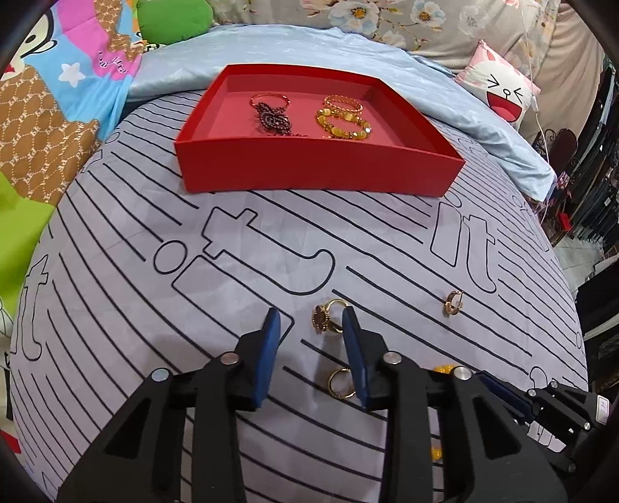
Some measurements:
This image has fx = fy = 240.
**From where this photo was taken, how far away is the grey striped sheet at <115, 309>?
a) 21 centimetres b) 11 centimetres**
b

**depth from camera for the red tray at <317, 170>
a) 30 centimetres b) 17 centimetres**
b

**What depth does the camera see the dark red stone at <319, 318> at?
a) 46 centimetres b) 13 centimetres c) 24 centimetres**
b

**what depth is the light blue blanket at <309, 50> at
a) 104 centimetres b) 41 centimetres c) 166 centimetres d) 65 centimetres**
b

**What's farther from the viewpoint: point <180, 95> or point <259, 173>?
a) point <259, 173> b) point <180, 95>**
b

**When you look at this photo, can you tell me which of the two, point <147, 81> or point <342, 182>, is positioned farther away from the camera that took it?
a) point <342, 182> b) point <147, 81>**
b

